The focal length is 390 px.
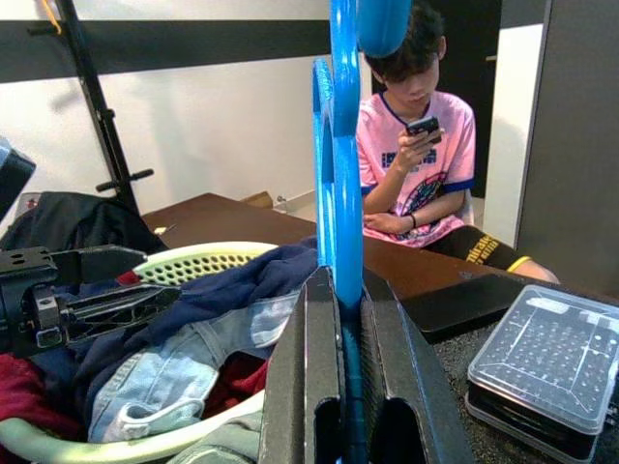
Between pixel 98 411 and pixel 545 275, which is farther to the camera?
pixel 545 275

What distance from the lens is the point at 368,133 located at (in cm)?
110.5

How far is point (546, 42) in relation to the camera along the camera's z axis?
1.37 metres

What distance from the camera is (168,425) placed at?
251mm

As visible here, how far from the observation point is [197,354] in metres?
0.31

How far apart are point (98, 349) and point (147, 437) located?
0.286 feet

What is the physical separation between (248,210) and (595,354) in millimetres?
701

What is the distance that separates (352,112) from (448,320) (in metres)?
0.37

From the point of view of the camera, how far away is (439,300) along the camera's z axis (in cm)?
44.6

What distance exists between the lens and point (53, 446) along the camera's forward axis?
0.24 meters

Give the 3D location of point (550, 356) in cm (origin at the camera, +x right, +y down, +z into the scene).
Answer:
(18.6, 9.9, 30.4)

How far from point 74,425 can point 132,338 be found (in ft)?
0.23

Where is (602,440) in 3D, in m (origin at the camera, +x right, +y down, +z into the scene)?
(0.204, 0.148, 0.277)

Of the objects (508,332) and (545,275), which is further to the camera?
(545,275)

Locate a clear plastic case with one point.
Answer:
(546, 362)

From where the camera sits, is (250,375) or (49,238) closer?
(250,375)

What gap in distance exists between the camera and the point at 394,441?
68mm

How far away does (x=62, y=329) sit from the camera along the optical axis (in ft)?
0.78
